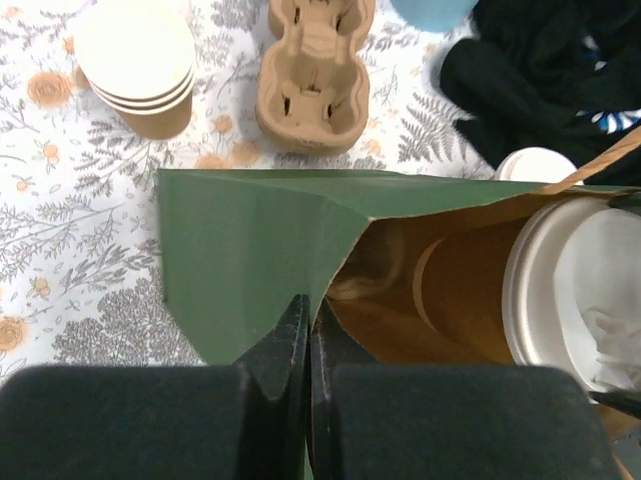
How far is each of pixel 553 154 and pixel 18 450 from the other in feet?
1.508

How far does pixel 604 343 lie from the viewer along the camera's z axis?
169mm

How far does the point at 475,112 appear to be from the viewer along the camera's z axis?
0.506 meters

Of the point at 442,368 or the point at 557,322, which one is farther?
the point at 557,322

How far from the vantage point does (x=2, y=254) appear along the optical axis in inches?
15.52

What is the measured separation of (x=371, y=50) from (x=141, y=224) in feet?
1.074

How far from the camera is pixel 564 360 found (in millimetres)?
161

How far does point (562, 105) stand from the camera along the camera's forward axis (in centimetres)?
45.8

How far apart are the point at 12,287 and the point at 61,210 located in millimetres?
82

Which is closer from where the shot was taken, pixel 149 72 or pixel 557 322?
pixel 557 322

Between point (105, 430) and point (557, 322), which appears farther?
point (557, 322)

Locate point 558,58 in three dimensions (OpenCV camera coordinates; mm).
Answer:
(267, -204, 482)

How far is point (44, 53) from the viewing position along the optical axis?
43.7cm

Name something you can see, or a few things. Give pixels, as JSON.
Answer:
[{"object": "green paper bag", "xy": [237, 250]}]

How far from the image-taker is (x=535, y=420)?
0.031m

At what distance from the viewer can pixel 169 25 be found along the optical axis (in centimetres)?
34.2

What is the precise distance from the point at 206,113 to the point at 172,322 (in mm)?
220

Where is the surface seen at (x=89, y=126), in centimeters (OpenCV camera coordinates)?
(-23.3, -11.5, 43.1)
